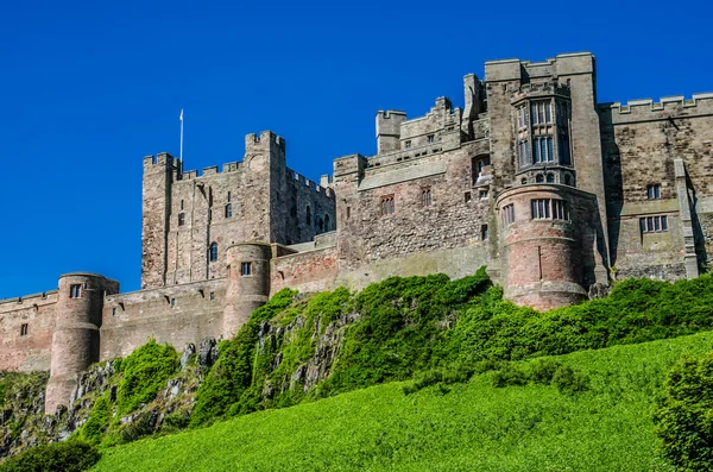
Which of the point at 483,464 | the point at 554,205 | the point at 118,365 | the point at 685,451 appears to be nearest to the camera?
the point at 685,451

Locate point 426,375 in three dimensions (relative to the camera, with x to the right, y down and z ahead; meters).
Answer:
(3.16, 6.32, 52.88)

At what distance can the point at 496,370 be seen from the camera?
52094mm

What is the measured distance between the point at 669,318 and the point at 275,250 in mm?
26145

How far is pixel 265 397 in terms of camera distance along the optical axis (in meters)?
62.5

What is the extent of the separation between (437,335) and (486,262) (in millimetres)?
5368

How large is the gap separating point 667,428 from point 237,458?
20.9 metres

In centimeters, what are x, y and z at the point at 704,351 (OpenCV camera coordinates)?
(1406, 466, 4703)

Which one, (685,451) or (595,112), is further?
(595,112)

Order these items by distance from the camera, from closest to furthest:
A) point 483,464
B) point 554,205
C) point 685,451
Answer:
point 685,451
point 483,464
point 554,205

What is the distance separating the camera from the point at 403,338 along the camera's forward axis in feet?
198

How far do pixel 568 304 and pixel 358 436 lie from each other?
1491cm

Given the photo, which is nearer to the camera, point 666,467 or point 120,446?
point 666,467

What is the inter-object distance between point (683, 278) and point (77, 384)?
37678 millimetres

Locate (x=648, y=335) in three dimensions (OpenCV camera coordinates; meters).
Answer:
(13.48, 4.61, 53.72)

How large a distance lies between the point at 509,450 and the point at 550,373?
7.32 meters

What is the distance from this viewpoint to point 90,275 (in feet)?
251

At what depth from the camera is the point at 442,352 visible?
5803 cm

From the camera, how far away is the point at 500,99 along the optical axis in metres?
64.2

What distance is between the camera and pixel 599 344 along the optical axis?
5412 cm

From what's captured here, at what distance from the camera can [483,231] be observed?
6356 centimetres

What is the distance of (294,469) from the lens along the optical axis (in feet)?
150

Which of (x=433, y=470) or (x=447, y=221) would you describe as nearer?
(x=433, y=470)
